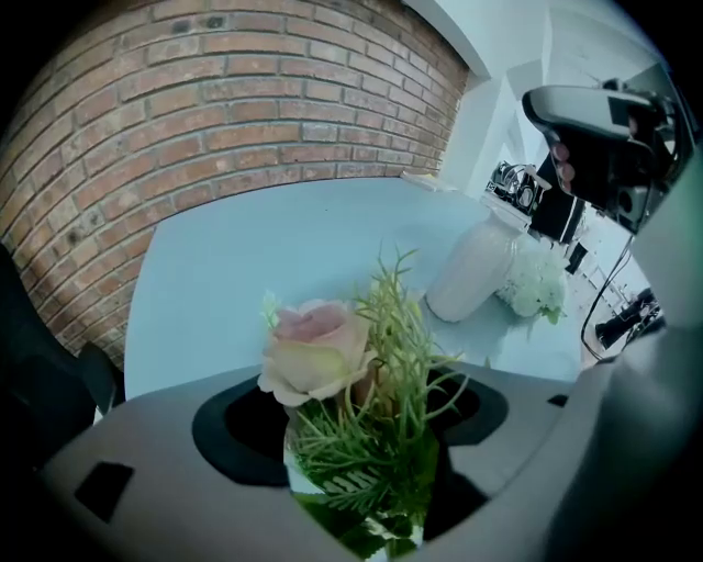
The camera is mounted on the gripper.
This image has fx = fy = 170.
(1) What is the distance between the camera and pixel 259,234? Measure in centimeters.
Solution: 25 centimeters
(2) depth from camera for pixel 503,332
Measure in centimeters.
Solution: 18 centimeters
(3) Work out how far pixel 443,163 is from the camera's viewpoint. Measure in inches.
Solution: 31 inches
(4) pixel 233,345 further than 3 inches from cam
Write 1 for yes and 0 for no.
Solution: 1
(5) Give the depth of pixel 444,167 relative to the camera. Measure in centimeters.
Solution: 79 centimeters
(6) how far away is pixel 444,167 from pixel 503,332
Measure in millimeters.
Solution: 1001 millimeters
